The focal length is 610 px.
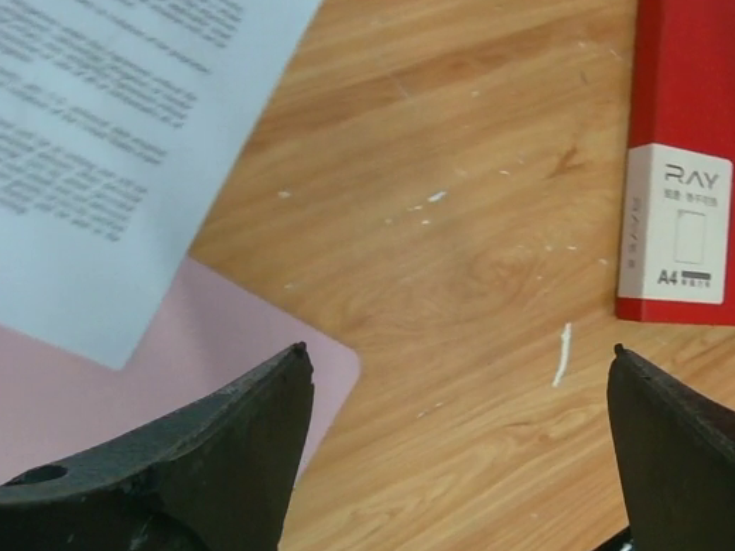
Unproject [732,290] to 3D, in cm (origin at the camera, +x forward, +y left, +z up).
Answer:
(31.3, -20.3, -0.8)

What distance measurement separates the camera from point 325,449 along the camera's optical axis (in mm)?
280

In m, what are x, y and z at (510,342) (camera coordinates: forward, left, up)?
(0.302, -0.073, -0.034)

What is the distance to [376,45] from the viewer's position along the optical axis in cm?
28.2

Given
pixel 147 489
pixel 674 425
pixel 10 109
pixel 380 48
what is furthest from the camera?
pixel 380 48

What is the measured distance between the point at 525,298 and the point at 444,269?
47 mm

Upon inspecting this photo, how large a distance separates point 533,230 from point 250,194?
13.7 centimetres

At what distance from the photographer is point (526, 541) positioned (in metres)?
0.31

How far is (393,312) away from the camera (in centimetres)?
28.7

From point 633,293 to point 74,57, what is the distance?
0.880 ft

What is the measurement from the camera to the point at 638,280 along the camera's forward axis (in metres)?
0.30

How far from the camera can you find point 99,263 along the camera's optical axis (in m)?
0.26

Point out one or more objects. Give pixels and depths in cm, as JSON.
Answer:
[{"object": "file", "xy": [38, 102], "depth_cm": 25.0}]

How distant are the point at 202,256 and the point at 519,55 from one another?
17.8cm

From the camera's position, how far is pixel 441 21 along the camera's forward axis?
0.949 ft

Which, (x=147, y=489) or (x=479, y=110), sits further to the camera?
(x=479, y=110)

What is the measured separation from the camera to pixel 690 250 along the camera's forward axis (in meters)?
0.30

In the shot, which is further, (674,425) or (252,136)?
(252,136)
